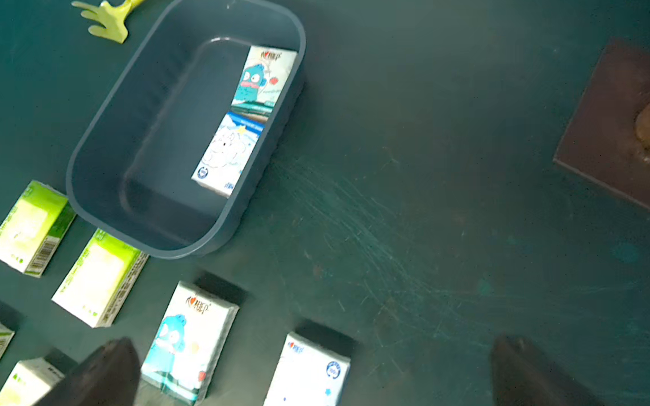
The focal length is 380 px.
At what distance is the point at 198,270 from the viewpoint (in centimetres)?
36.9

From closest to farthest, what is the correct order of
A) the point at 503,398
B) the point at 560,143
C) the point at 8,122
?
the point at 503,398
the point at 560,143
the point at 8,122

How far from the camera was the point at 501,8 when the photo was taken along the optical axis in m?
0.415

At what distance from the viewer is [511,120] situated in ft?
1.246

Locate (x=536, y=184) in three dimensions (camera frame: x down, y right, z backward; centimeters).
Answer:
(-1.9, 19.2, -36.2)

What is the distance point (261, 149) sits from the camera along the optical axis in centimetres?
33.2

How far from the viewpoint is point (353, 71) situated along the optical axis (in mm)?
411

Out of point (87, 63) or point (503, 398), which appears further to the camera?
point (87, 63)

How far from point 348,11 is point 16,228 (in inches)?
16.22

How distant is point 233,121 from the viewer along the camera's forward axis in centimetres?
37.4

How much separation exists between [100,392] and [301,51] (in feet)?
1.025

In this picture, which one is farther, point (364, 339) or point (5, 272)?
point (5, 272)

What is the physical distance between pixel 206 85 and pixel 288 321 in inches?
9.95

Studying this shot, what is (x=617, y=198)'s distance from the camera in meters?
0.352

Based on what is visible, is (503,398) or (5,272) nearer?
(503,398)

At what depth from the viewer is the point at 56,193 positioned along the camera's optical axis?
1.235 feet

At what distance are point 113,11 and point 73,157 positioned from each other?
0.227m

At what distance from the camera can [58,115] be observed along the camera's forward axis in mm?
431

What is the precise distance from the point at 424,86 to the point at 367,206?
0.448 feet

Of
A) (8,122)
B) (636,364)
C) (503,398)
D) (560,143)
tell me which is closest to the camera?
(503,398)

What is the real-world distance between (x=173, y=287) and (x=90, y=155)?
0.455 ft

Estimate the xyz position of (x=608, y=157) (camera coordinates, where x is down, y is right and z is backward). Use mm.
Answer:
(-41, 258, -361)

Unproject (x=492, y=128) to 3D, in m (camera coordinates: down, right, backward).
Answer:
(-0.071, 0.163, -0.379)
